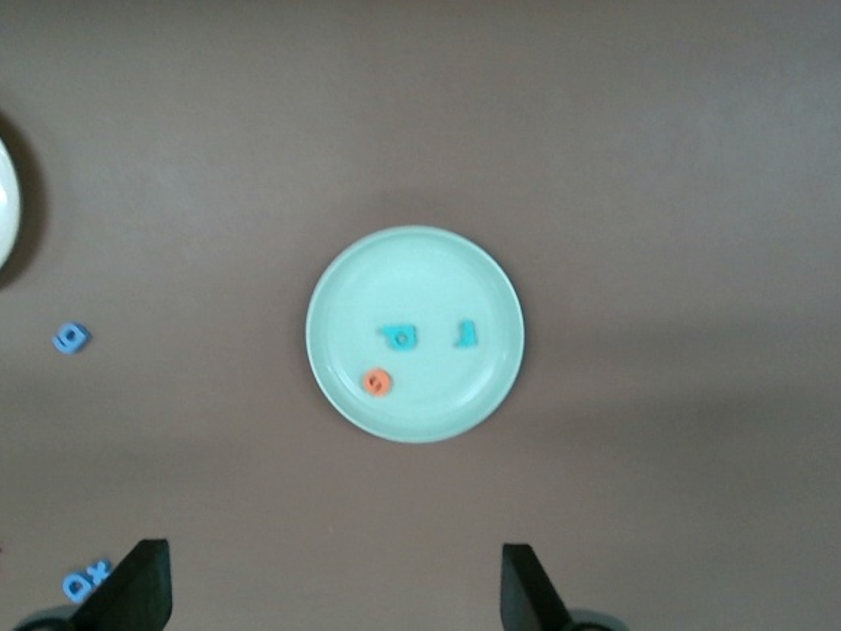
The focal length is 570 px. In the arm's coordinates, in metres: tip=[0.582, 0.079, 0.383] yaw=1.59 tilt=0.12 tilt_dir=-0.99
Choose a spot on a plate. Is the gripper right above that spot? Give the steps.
Plate: pixel (414, 319)
Going straight down, the gripper lands at: (402, 342)
Gap right in the picture ≈ 0.011 m
Gap up in the picture ≈ 0.022 m
Picture right, in the arm's axes = (cos(yaw), sin(yaw)) = (cos(1.59), sin(1.59)) = (-0.019, 1.000)
Picture up, in the arm's axes = (-sin(yaw), cos(yaw)) = (-1.000, -0.019)
Move = gap right × picture right + gap up × picture up = 0.011 × (-0.019, 1.000) + 0.022 × (-1.000, -0.019) = (-0.022, 0.011) m
New position = tip + move = (0.582, 0.079) + (-0.022, 0.011) = (0.560, 0.090) m
Distance to move = √((-0.022)² + 0.011²) = 0.025 m
Lined up (within 0.02 m)? 0.025 ≥ 0.02, so no
